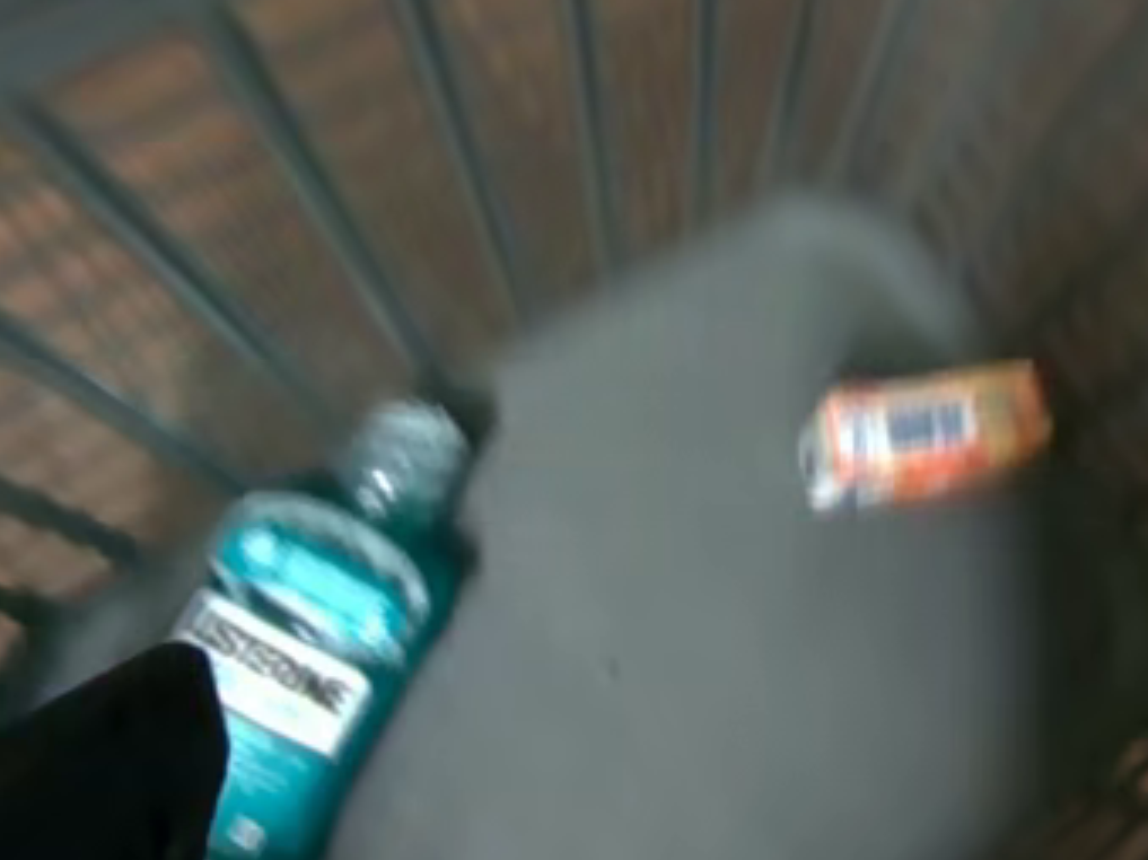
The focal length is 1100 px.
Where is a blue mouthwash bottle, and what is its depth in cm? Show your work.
Location: (313, 621)
Edges: (195, 601), (393, 704)
Span in the image = √((393 - 195)² + (704 - 601)²) = 223 px
True span ≈ 6.8 cm
Distance = focal length · true span / span in the image = 1100 · 6.8 / 223 = 33.5 cm
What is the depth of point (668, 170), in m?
0.356
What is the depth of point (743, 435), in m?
0.397
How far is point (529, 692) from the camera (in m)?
0.365
